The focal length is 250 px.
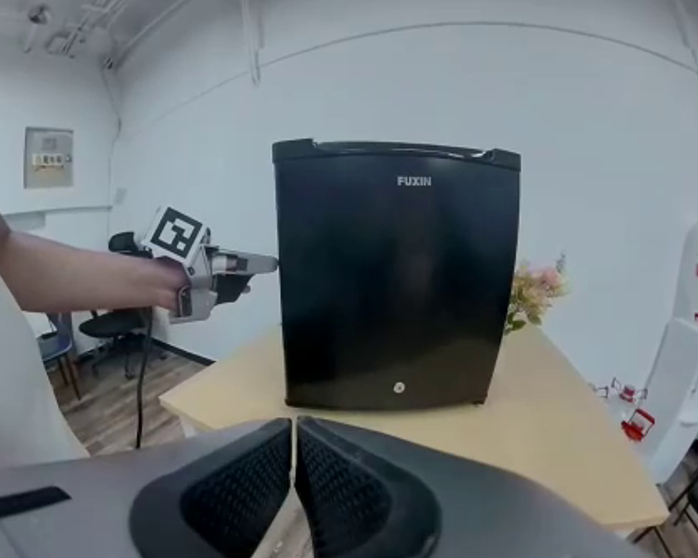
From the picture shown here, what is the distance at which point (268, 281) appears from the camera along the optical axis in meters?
1.470

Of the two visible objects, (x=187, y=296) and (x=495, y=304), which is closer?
(x=187, y=296)

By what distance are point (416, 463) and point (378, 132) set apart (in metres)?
1.338

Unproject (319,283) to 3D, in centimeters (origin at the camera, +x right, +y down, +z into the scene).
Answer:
(-4.9, 0.7, 42.4)

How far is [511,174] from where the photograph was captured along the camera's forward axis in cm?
40.1

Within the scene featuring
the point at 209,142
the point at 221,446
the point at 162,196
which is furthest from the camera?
the point at 162,196

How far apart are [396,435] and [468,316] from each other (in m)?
0.249

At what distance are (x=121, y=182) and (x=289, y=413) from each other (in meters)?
2.707

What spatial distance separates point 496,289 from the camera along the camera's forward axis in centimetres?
44.0

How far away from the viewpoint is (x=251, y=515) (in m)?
0.064

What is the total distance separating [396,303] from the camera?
44.8 centimetres

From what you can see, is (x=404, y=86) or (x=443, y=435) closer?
(x=443, y=435)

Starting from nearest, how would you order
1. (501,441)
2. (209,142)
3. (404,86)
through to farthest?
(501,441) < (404,86) < (209,142)

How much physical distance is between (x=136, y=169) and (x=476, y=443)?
2.762 metres

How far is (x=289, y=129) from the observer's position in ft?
4.169

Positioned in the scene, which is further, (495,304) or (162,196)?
(162,196)

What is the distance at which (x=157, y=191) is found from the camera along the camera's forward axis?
162.1 cm

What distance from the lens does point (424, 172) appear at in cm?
40.7

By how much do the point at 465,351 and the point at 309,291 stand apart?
1.029ft

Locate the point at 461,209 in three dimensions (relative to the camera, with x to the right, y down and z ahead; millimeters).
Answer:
(190, -115, 417)

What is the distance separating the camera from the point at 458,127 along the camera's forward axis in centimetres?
106.2

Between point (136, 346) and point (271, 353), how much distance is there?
2203 millimetres

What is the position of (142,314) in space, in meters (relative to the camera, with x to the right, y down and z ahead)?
(-1.752, 0.297, 1.703)
